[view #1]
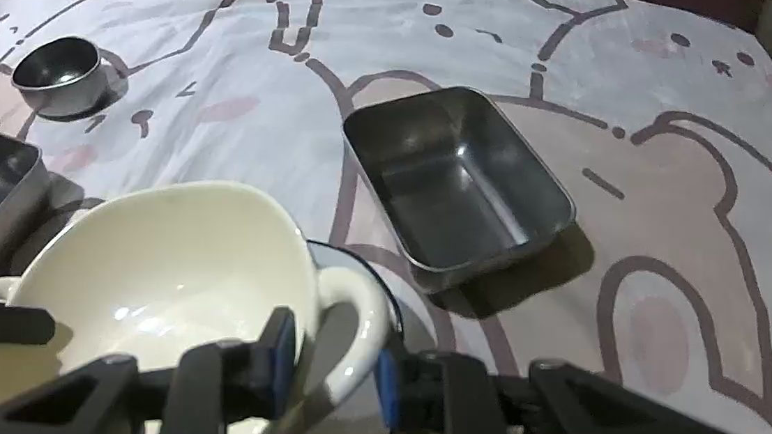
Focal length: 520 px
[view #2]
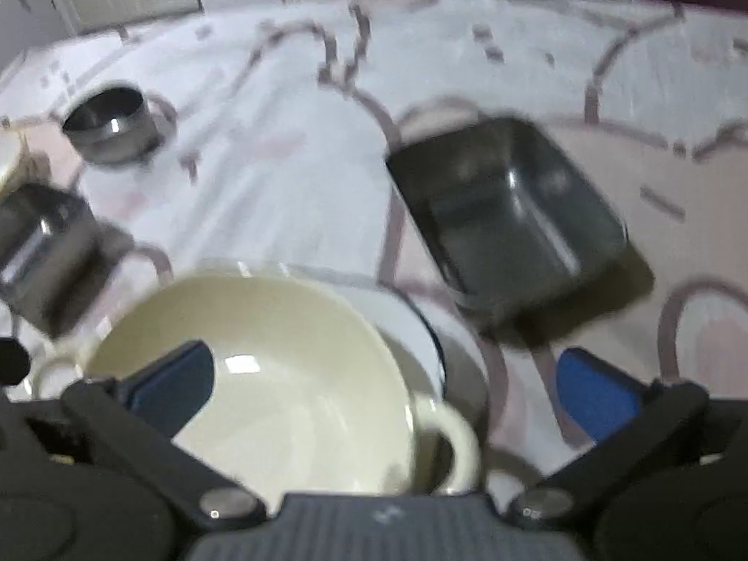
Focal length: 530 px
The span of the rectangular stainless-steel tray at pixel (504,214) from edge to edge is four inches.
